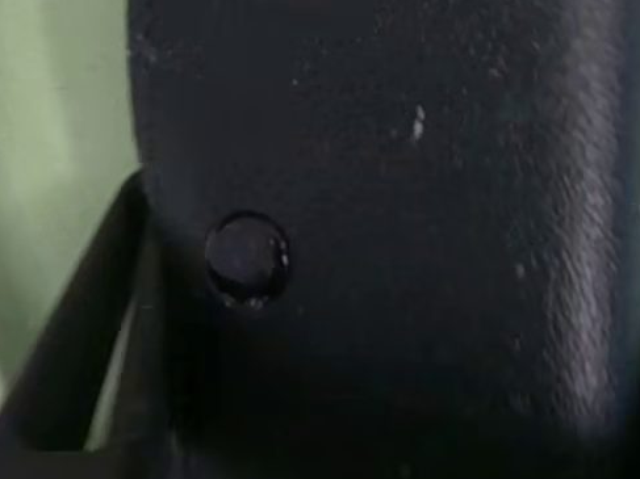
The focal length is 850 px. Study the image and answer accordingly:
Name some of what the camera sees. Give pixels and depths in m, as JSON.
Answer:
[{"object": "black case", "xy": [408, 71], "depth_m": 0.079}]

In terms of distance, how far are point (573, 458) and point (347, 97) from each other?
0.127 ft

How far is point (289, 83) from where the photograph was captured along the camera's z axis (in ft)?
0.269

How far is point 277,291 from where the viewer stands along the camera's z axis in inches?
3.28

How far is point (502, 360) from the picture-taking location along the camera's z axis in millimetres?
78

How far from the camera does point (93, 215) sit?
4.94 inches

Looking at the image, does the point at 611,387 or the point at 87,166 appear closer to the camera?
the point at 611,387

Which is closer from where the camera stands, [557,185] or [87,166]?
[557,185]

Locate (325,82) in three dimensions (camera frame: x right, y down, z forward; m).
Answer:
(0.000, -0.015, 0.081)

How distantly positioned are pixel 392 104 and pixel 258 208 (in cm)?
1.7

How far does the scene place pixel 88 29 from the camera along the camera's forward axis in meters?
0.122

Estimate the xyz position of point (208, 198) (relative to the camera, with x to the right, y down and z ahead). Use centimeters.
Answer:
(-1.1, -0.4, 8.5)

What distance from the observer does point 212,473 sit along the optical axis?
8.7cm

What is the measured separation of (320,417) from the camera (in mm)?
83

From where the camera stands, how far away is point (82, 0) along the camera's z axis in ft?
0.398
